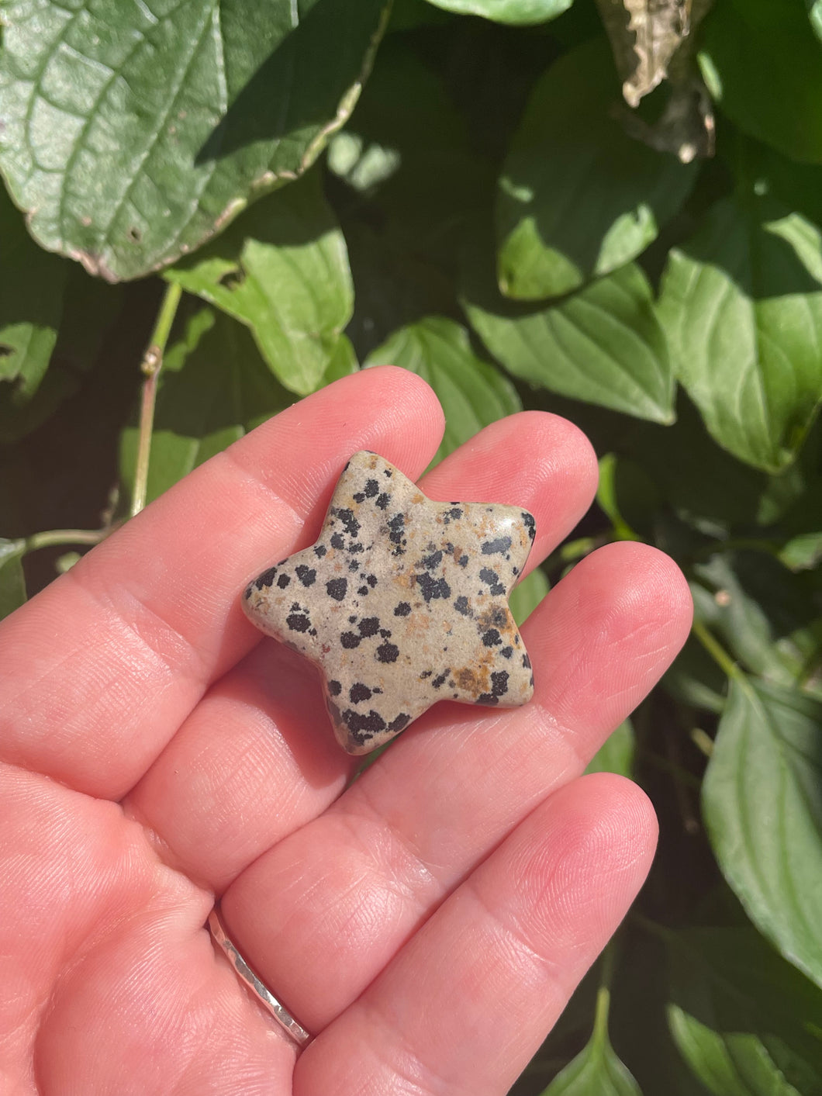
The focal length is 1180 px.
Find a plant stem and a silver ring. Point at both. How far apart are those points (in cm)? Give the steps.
Plant stem: at (151, 392), depth ≈ 16.5 cm
Silver ring: at (256, 982), depth ≈ 14.8 cm
Offset across the image ≈ 7.8 cm
Depth offset = 16.5 - 14.8 = 1.7 cm
Total distance = √(offset across the image² + depth offset²) = √(7.8² + 1.7²) = 8.0 cm
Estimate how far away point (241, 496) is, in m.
0.15
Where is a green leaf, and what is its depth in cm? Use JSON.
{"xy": [580, 184], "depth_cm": 17.1}
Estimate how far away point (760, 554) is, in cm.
20.3
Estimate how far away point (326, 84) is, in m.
0.15
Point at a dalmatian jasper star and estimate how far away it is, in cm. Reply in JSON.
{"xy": [402, 603], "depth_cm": 14.9}
